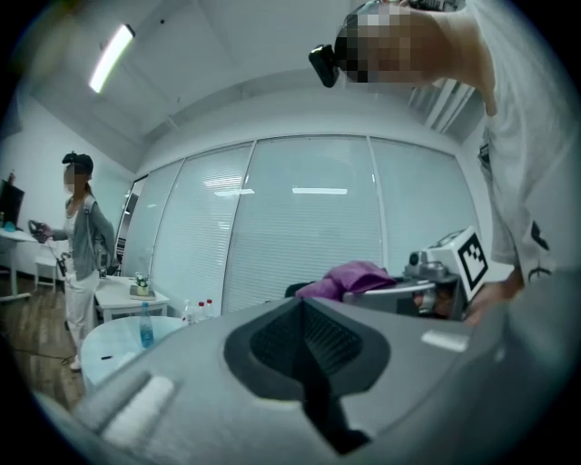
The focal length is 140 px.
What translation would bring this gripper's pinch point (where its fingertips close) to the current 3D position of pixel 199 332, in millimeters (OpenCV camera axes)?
(-58, 0, -57)

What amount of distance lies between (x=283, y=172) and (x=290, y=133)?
0.52 meters

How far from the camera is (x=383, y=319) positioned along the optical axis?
6.4 cm

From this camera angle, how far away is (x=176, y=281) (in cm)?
103.7

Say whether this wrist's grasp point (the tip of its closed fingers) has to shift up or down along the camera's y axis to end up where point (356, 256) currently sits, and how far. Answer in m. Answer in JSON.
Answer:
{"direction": "down", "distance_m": 0.120}

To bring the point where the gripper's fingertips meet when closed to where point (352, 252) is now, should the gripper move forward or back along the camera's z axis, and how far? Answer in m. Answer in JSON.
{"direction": "forward", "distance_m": 0.774}

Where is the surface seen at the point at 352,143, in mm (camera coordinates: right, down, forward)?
(546, -828, 1113)

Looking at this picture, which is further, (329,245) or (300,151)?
(300,151)

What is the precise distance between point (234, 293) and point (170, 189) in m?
1.63

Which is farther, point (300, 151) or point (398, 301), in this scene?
point (300, 151)

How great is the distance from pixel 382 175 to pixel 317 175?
555 millimetres

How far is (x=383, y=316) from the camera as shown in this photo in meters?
0.07

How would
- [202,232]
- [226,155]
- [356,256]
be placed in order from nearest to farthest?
[356,256] → [202,232] → [226,155]

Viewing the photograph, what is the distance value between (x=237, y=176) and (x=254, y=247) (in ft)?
2.40

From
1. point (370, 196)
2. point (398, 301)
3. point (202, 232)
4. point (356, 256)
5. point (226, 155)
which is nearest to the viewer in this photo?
point (398, 301)

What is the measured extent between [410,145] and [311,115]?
1117mm

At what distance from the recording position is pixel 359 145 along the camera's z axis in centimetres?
109.7

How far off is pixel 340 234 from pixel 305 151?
84.0 centimetres

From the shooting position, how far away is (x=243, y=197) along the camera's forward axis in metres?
1.14

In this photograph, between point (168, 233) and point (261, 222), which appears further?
point (168, 233)

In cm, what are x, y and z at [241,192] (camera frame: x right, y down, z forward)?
(-48.4, -34.2, 115.4)

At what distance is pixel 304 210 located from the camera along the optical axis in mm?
1016

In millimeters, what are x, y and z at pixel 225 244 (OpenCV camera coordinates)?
(-567, 112, 1044)

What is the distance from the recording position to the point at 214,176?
1.28 meters

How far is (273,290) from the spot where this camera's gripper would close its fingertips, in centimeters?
88.0

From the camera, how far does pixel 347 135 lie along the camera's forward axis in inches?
44.93

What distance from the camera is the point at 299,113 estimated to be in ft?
4.34
